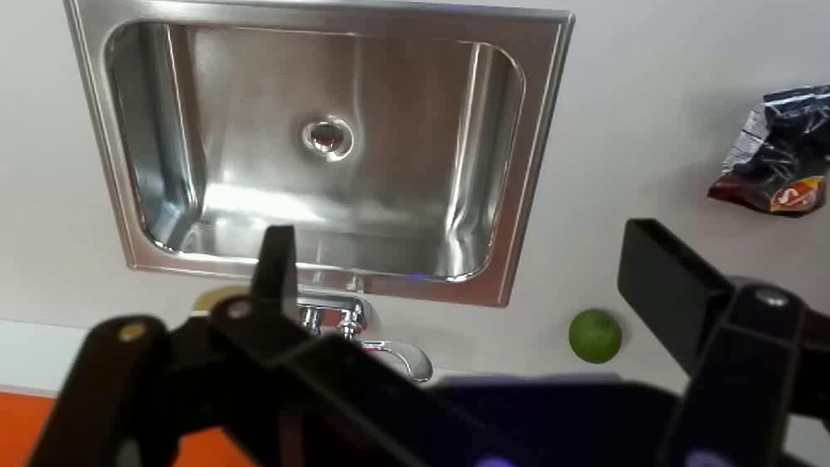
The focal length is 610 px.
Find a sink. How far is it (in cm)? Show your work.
Location: (526, 159)
Endpoints: (96, 132), (539, 159)
Size in the image = √((539 - 96)² + (159 - 132)²) = 444 px
True size ≈ 47.9 cm
Depth = focal length × true size / size in the image = 610 × 47.9 / 444 = 65.8 cm
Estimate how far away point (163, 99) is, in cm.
72.4
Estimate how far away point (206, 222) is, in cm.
80.8
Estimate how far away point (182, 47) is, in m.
0.702
